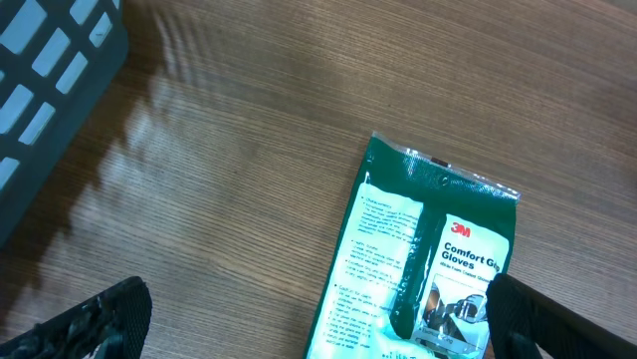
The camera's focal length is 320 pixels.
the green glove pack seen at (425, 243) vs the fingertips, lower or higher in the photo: higher
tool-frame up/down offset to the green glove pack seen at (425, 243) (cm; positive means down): 7.6
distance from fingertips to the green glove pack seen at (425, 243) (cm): 16.5
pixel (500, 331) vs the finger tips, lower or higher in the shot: lower
